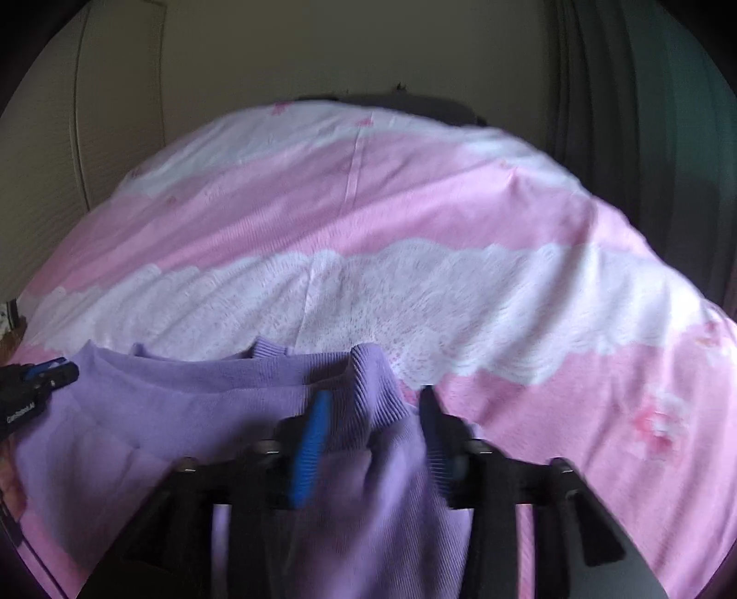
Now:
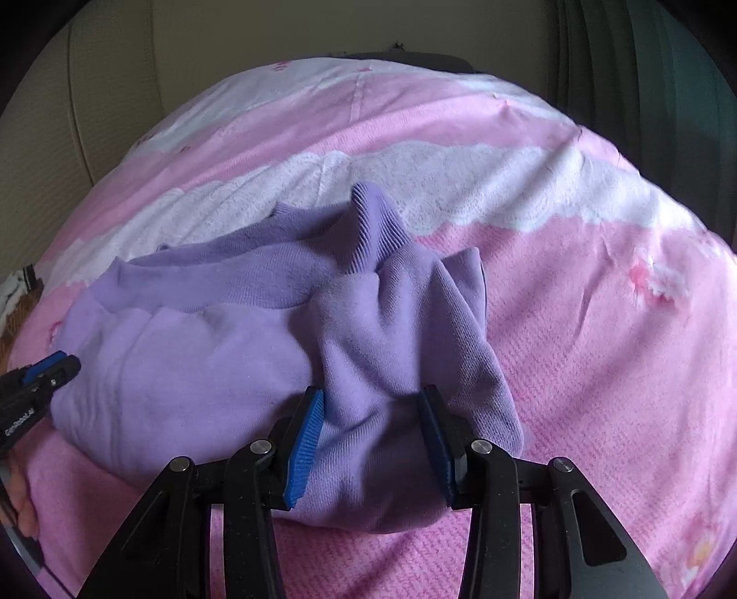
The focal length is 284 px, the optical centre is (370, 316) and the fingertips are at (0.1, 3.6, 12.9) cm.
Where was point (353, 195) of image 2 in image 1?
[352, 358]
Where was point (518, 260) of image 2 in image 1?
[523, 423]
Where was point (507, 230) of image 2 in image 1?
[516, 386]
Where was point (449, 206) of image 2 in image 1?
[454, 349]
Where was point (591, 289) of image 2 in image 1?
[593, 449]
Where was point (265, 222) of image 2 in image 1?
[243, 361]
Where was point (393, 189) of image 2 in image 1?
[391, 321]
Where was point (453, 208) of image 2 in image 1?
[459, 353]
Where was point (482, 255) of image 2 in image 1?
[485, 423]
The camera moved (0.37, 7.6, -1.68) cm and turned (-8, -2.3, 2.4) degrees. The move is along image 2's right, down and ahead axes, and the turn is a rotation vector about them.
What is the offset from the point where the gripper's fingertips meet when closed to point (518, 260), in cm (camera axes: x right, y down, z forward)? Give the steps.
Match in image 1: (523, 423)
Lens distortion: too large to triangulate
Depth ≈ 15.8 cm
Right of the camera ≈ 9.2 cm
Down from the camera ≈ -3.5 cm
From the fingertips = (right, down, depth) − fingertips = (9.2, -3.5, 15.8) − (0.1, 3.6, 12.9) = (9.1, -7.1, 2.9) cm
Between the fingers? no
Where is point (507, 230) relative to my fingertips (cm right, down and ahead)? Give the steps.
Match in image 1: (516, 386)
Lens distortion: too large to triangulate
Depth ≈ 17.2 cm
Right of the camera ≈ 9.4 cm
Down from the camera ≈ -5.9 cm
From the fingertips = (right, down, depth) − fingertips = (9.4, -5.9, 17.2) − (0.1, 3.6, 12.9) = (9.3, -9.5, 4.3) cm
Between the fingers? no
